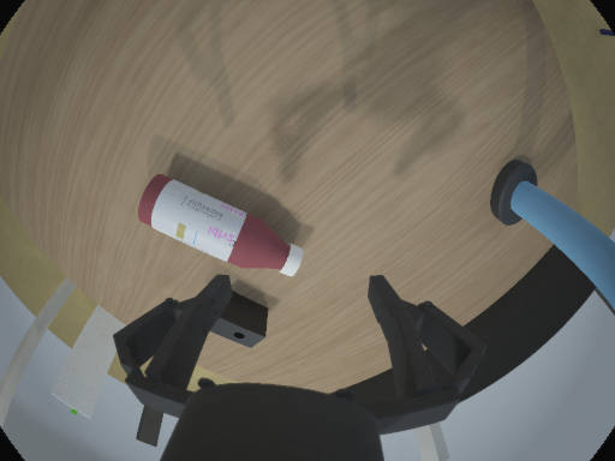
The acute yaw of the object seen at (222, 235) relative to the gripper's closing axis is 31 deg.
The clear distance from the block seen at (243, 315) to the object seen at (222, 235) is 7.2cm.
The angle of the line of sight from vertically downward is 31 deg.
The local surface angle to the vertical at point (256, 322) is 0 deg.
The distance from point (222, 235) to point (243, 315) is 12.6cm.
